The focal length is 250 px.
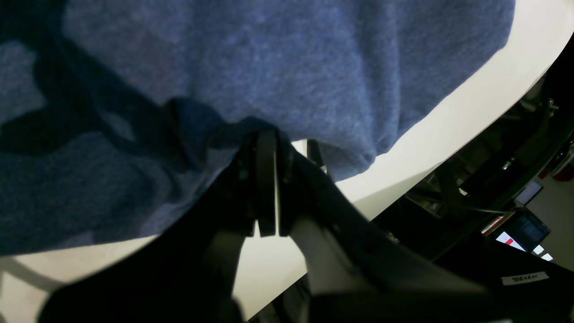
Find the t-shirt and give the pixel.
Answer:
(269,58)

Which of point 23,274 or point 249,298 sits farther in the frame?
point 249,298

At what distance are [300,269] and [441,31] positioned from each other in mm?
333

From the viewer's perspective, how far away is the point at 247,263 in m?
0.243

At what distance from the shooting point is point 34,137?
0.280ft

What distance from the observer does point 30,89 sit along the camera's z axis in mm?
78

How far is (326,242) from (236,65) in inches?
2.60

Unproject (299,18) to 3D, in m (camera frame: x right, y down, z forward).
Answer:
(0.005, -0.053, 0.091)

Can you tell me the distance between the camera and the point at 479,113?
12.93 inches

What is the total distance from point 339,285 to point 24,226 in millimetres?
124

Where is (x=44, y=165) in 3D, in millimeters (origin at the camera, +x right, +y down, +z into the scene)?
(-91, 1, 91)

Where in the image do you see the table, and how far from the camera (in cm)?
[471,112], 30.7 cm

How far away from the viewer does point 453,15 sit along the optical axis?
112mm

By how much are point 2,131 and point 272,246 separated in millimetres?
212

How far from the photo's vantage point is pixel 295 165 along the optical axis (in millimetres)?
89

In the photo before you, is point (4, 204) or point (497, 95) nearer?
point (4, 204)

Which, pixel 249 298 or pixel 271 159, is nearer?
pixel 271 159

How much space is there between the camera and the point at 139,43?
0.254 feet

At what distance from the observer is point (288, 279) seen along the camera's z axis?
0.360 metres
